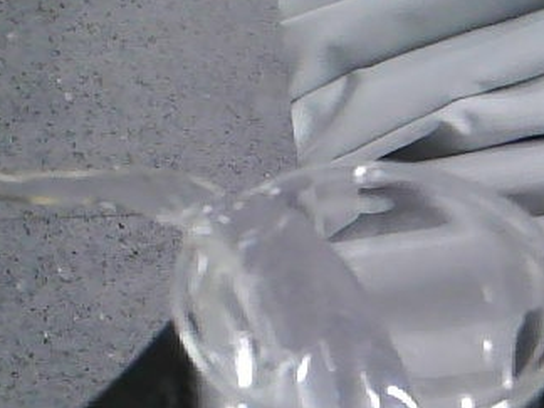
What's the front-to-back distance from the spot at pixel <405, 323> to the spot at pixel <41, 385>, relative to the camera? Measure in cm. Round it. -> The gap is 27 cm.
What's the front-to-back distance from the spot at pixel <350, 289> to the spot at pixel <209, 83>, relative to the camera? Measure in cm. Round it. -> The gap is 42 cm.
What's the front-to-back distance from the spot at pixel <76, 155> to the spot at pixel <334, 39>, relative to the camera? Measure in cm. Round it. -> The gap is 19 cm.
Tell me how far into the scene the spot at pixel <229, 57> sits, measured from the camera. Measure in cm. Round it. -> About 56 cm.
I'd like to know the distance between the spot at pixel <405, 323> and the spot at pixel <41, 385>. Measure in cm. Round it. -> Just about 30 cm.
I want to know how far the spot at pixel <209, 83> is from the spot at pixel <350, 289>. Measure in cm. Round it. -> Straight line: 43 cm.
